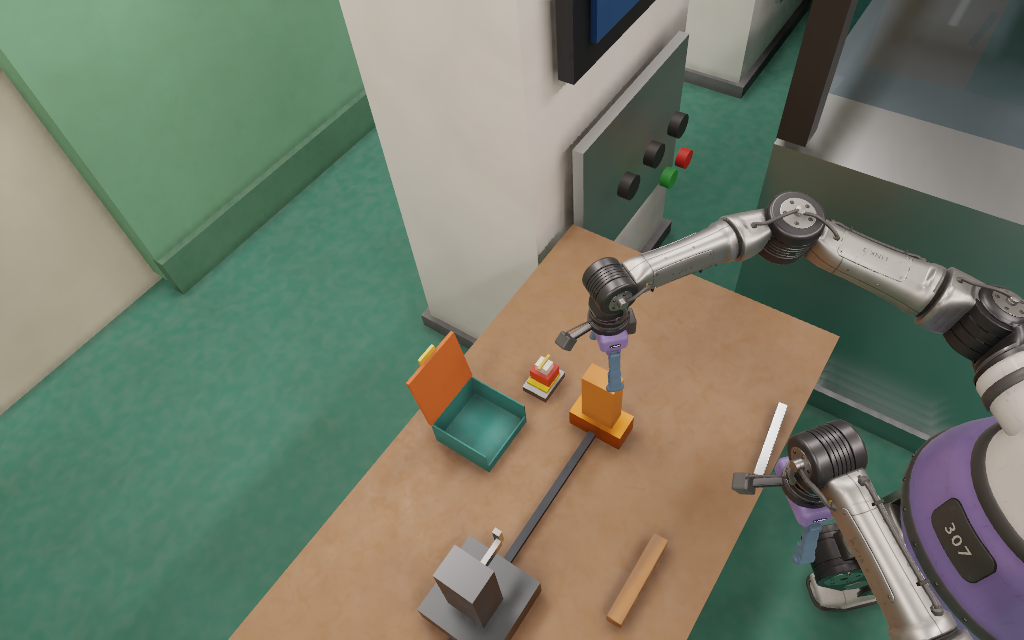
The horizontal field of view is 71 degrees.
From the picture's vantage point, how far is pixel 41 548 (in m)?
2.231

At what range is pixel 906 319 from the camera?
6.070 feet

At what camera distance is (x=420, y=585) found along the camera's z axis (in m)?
1.353

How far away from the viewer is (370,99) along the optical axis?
1827 millimetres

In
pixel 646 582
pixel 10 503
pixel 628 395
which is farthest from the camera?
pixel 10 503

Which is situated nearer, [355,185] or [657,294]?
[657,294]

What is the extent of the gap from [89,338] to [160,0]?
1.272m

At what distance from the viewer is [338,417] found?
242.2cm

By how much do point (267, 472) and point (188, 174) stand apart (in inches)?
45.36

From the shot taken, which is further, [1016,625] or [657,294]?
[657,294]

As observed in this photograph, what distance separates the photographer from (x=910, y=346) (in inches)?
75.10

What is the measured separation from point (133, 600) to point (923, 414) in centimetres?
237.5

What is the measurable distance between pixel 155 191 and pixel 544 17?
175.3cm

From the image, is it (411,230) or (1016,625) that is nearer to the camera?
(1016,625)

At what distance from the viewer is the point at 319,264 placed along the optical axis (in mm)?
2849

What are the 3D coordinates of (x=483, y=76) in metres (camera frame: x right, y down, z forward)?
(-0.061, -0.519, 1.522)

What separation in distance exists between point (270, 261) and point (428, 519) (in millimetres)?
1780

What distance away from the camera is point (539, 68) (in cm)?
149.7

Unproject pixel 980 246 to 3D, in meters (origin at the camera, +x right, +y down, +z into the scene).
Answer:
(1.039, -0.163, 1.583)

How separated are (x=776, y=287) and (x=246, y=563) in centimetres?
176.4

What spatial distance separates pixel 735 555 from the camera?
2041mm

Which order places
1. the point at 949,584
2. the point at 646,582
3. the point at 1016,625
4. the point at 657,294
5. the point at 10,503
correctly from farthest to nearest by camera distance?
1. the point at 10,503
2. the point at 657,294
3. the point at 646,582
4. the point at 949,584
5. the point at 1016,625

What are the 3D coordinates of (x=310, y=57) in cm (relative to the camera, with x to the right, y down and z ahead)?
(-81.4, -106.1, 288.4)
